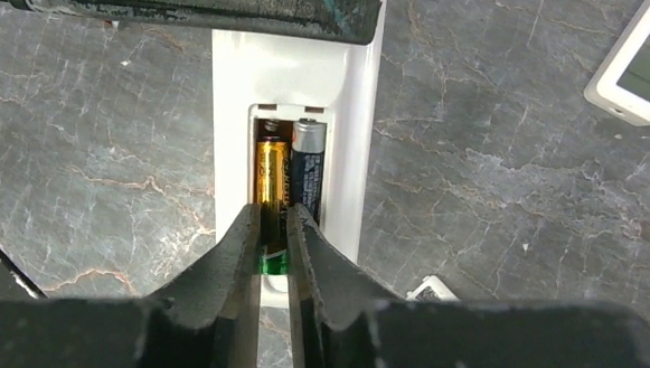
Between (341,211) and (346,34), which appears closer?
(346,34)

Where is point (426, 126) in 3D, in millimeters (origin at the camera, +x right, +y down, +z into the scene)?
(57, -33, 282)

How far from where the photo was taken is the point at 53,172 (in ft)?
1.034

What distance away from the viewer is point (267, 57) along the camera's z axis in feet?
0.428

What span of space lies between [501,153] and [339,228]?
6.14 inches

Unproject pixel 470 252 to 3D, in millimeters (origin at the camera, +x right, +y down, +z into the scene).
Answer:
(80, 38, 281)

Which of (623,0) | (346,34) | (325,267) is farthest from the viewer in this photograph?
(623,0)

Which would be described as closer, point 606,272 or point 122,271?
point 606,272

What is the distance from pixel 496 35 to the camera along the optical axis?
27.7 centimetres

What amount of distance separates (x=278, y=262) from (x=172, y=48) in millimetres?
206

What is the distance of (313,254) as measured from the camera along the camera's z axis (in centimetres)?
10.2

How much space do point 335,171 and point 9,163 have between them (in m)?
0.285

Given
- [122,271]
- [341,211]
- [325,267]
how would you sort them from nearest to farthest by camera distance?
[325,267] → [341,211] → [122,271]

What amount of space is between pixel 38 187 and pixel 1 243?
0.050 meters

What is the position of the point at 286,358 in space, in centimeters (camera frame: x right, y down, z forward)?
(-2.4, 10.5, 29.6)

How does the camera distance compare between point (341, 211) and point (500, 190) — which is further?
point (500, 190)

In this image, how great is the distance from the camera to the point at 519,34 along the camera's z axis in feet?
0.902

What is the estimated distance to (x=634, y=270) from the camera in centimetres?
27.0

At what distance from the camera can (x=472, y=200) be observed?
280 mm

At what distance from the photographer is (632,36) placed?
250mm

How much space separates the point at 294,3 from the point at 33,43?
28.6 cm

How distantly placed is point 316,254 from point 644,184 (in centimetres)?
23.8

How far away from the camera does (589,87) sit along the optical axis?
0.262 metres
